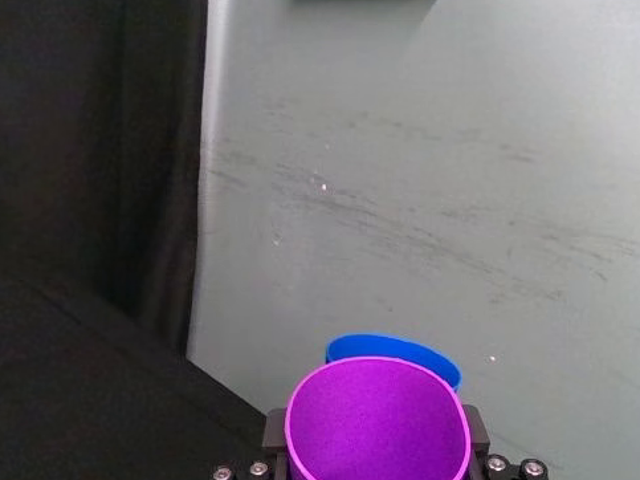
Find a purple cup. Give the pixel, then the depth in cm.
(374,451), 17 cm

